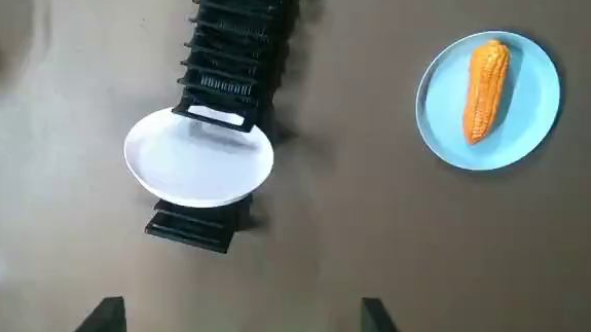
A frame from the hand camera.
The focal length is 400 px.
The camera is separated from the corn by 50.5 centimetres.
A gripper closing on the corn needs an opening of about 4.0 centimetres.
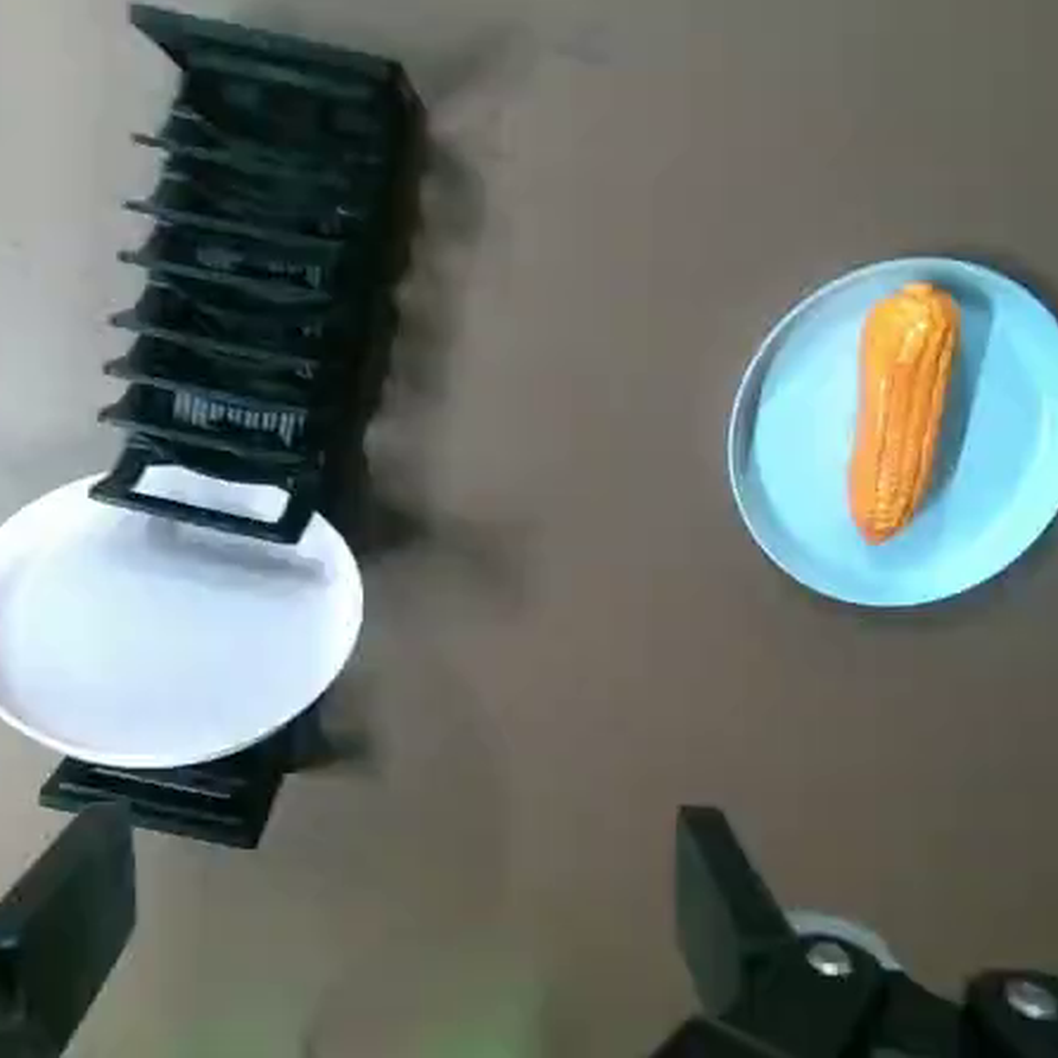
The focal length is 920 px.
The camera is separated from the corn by 45.3 centimetres.
